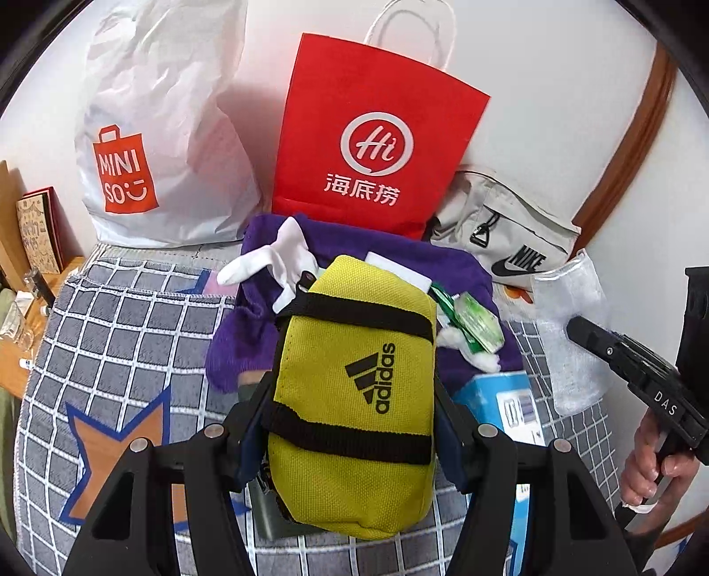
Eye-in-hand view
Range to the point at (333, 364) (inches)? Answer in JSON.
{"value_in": 4}
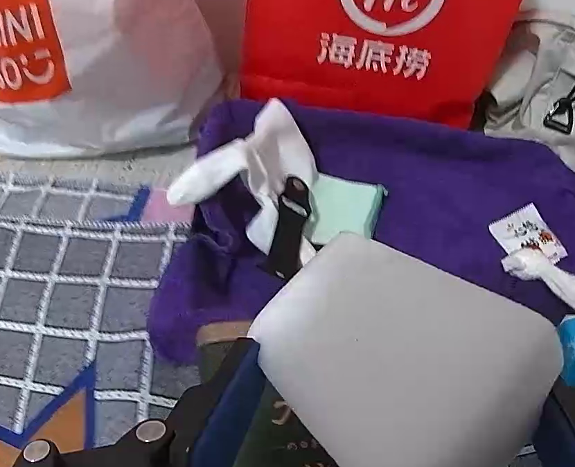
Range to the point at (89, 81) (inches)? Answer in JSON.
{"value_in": 10}
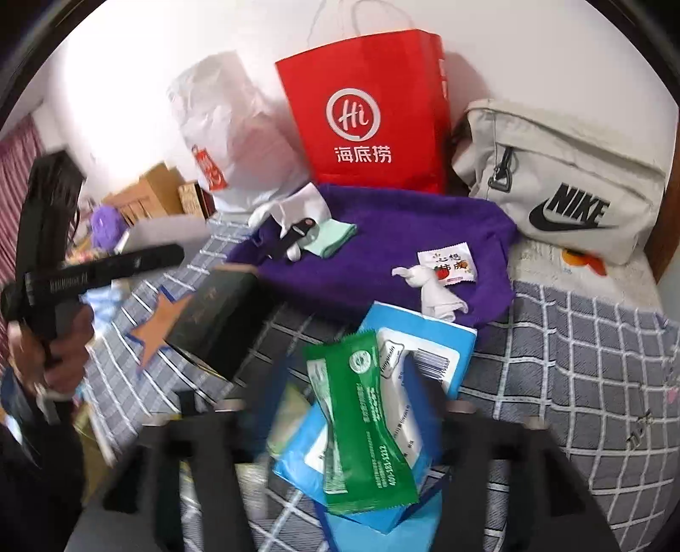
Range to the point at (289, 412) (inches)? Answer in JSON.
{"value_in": 8}
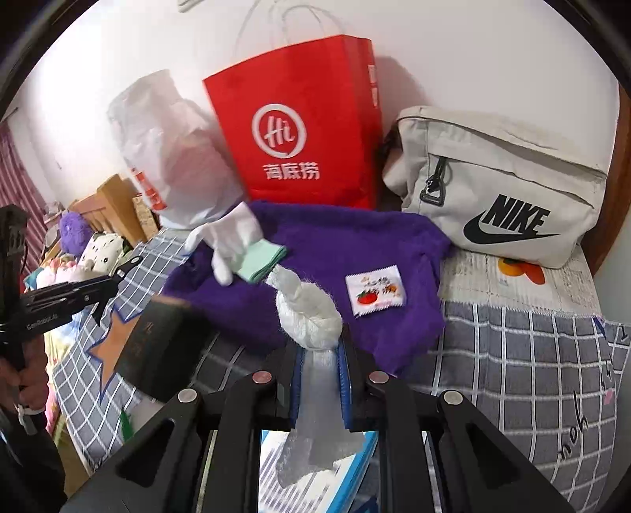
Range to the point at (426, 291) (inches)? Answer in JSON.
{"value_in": 9}
